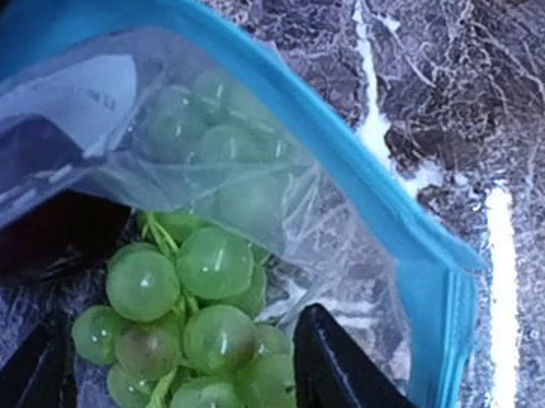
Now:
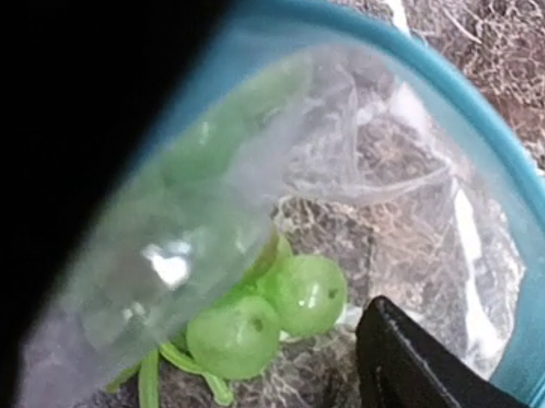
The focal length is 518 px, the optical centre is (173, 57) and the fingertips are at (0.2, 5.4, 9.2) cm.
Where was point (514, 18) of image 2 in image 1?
[465, 65]
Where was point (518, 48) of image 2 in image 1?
[466, 92]
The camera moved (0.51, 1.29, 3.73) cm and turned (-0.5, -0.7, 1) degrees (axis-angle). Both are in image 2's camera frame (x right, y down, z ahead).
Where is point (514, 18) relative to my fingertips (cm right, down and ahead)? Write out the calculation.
In image 1: (465, 65)
Lens distortion: too large to triangulate
Depth ≈ 15.1 cm
Right of the camera ≈ 11.7 cm
Down from the camera ≈ -1.3 cm
From the fingertips = (right, down, depth) - fingertips = (11.7, -1.3, 15.1) - (0.2, 5.4, 9.2) = (11.5, -6.7, 5.9) cm
If I closed now, would that point be between the fingertips? no
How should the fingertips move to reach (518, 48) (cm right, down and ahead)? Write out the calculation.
In image 1: (466, 92)
Lens distortion: too large to triangulate
Depth ≈ 14.4 cm
Right of the camera ≈ 11.3 cm
Down from the camera ≈ -0.3 cm
From the fingertips = (right, down, depth) - fingertips = (11.3, -0.3, 14.4) - (0.2, 5.4, 9.2) = (11.1, -5.7, 5.2) cm
If I closed now, would that point be between the fingertips? no
